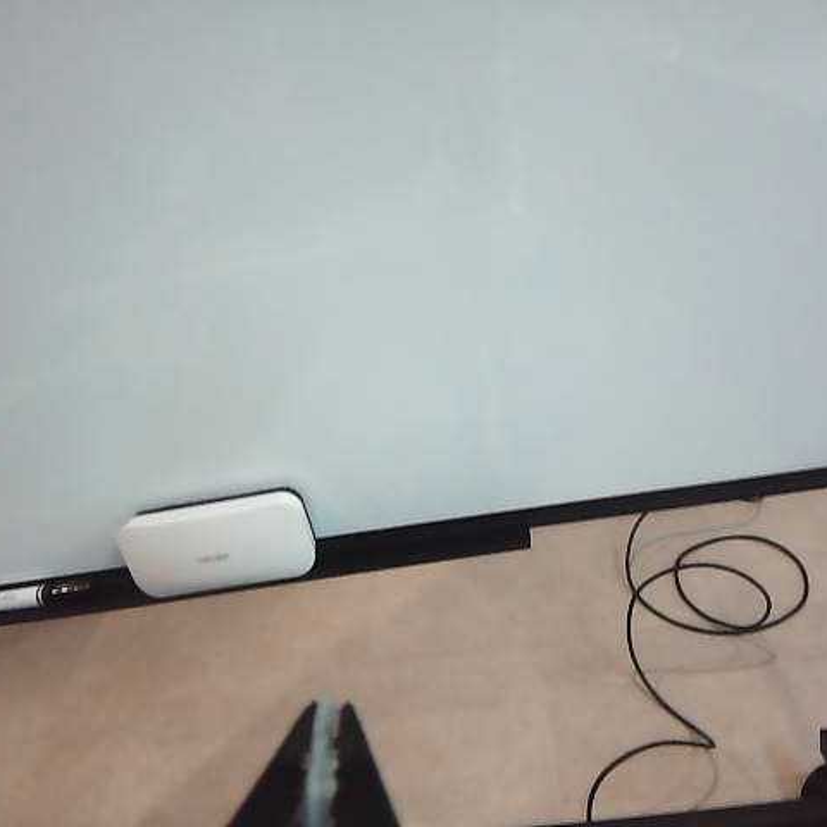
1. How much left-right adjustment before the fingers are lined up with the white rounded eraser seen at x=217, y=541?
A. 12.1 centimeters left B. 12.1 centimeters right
A.
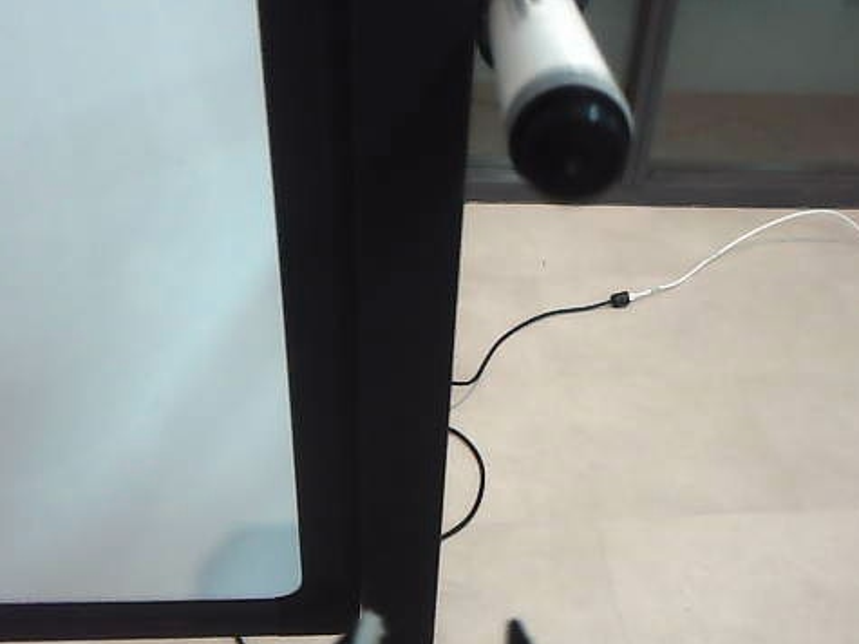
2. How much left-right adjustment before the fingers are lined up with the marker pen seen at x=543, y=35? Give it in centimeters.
1.1 centimeters right
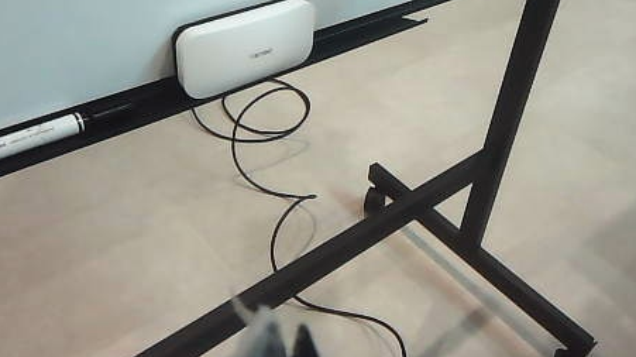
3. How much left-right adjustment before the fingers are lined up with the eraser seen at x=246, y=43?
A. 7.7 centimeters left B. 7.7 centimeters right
A.
